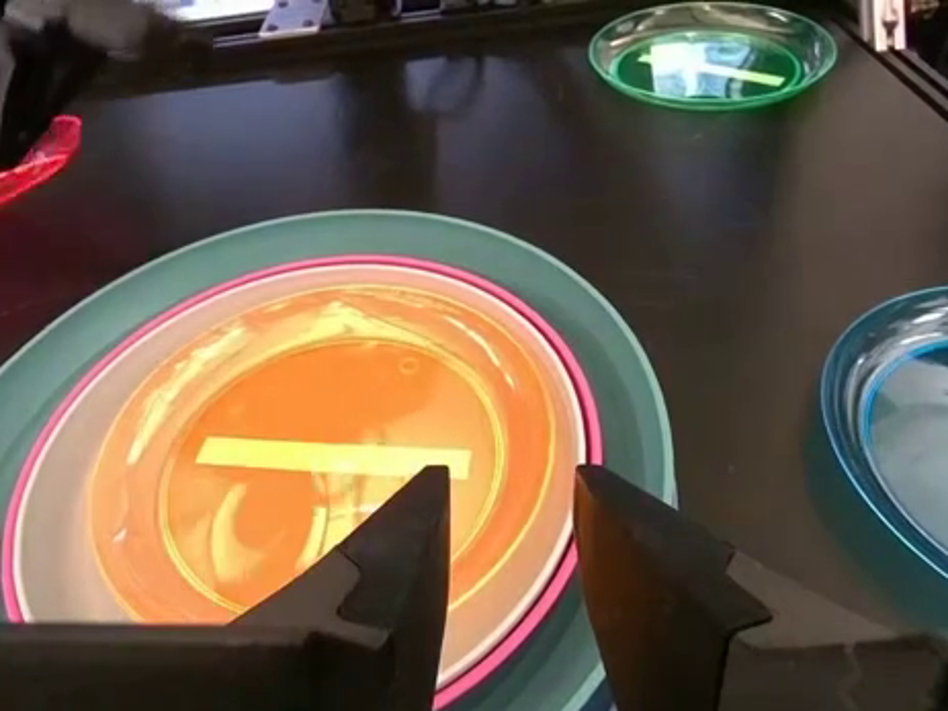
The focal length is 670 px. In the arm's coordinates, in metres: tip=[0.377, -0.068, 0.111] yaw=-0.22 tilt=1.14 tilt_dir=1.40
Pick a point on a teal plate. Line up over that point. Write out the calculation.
Teal plate: pixel (539, 697)
Going straight down, the gripper lands at: (519, 697)
Offset right in the picture ≈ 0.005 m
Offset up in the picture ≈ -0.001 m
Picture right, in the arm's axes = (cos(yaw), sin(yaw)) = (cos(-0.22), sin(-0.22)) = (0.976, -0.218)
Picture up, in the arm's axes = (-sin(yaw), cos(yaw)) = (0.218, 0.976)
Move = offset right * picture right + offset up * picture up = 0.005 * (0.976, -0.218) + (-0.001) * (0.218, 0.976) = (0.005, -0.002) m
New position = tip + move = (0.377, -0.068) + (0.005, -0.002) = (0.382, -0.070) m
Distance to move = sqrt(0.005^2 + (-0.002)^2) = 0.005 m
Lined up before moving (within 0.02 m)? 0.005 < 0.02, so yes
